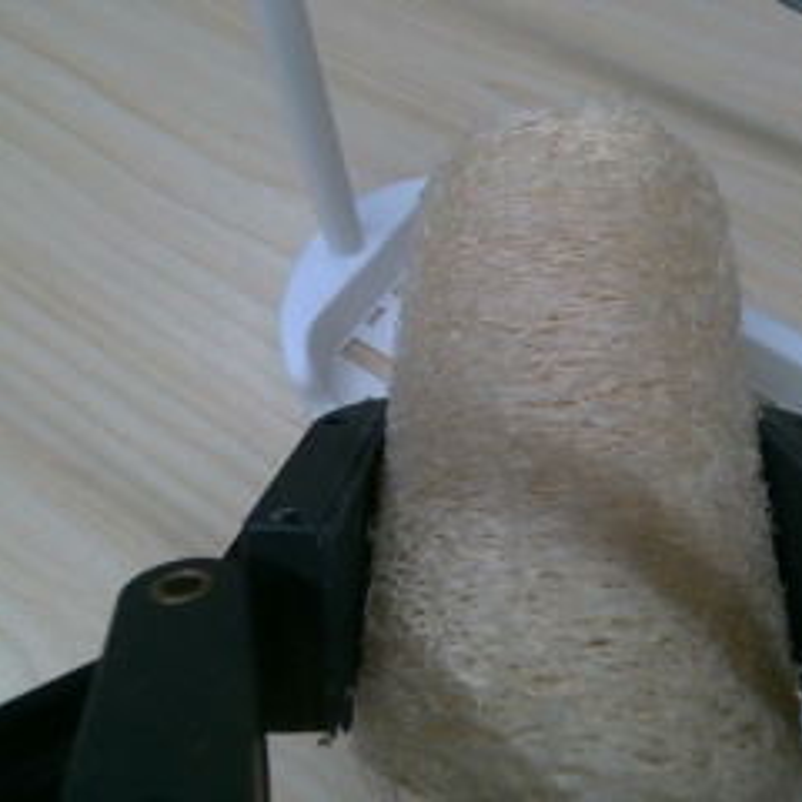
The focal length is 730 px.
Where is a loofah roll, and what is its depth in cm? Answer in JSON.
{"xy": [583, 676], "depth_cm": 6.2}
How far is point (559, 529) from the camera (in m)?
0.068
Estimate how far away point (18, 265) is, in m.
0.167
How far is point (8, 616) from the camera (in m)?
0.133
